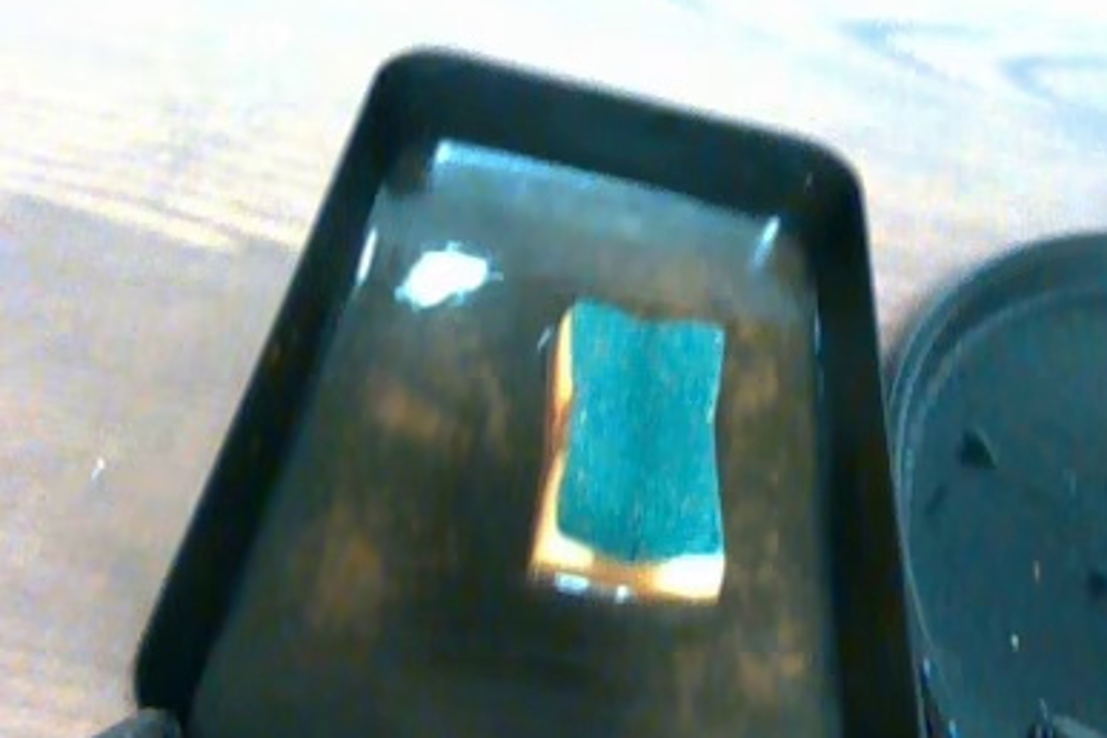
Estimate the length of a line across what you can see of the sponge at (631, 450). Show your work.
Real size ~ 5.0 cm
Edges: (546, 442), (714, 459)
Size in the image = sqrt((714 - 546)**2 + (459 - 442)**2) = 169 px
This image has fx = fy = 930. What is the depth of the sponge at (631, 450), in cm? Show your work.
Distance from the camera = focal length * real size / size in the image = 930 * 5.0 / 169 = 27.5 cm
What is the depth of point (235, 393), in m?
0.291
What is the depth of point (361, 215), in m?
0.334
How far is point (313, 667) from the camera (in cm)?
24.3
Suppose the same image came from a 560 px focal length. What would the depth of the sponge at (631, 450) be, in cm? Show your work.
Distance from the camera = focal length * real size / size in the image = 560 * 5.0 / 169 = 16.6 cm
